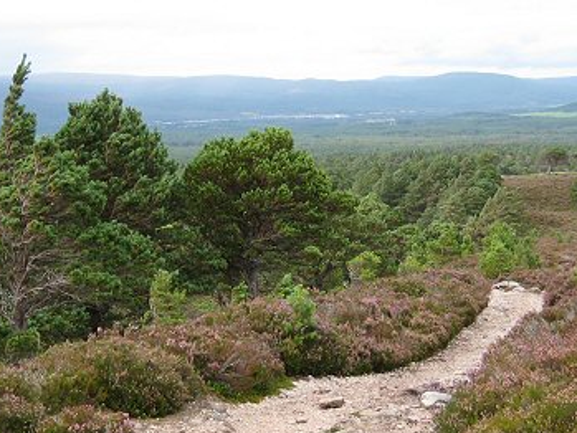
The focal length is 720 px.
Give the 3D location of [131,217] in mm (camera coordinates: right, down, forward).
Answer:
(-5528, 36, 25120)

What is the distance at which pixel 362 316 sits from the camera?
1639 cm

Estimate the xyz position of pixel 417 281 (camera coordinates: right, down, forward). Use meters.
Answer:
(3.86, 1.97, 21.76)

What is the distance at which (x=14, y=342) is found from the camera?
20.1m

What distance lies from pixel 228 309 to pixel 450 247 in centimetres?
2654

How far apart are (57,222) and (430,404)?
48.6 ft

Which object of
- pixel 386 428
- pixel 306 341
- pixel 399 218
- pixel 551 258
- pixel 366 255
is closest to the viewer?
pixel 386 428

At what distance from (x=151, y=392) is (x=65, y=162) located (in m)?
14.1

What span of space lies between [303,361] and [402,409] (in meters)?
2.89

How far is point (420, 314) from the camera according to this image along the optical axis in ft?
57.6

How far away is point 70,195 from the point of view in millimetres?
21626

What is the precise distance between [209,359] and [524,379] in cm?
505

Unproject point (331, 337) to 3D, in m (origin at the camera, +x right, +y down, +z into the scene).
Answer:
(0.84, 2.40, 14.24)

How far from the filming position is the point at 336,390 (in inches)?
492

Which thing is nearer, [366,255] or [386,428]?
[386,428]

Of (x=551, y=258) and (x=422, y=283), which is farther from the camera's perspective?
(x=551, y=258)

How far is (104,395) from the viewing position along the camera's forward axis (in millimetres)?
9825

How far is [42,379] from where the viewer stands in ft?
31.7

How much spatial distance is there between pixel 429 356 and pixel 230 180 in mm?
12891

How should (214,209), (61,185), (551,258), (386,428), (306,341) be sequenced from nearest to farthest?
(386,428)
(306,341)
(61,185)
(214,209)
(551,258)

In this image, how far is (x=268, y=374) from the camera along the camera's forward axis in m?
12.3

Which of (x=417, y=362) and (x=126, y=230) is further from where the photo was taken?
(x=126, y=230)

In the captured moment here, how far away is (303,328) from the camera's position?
1411 cm
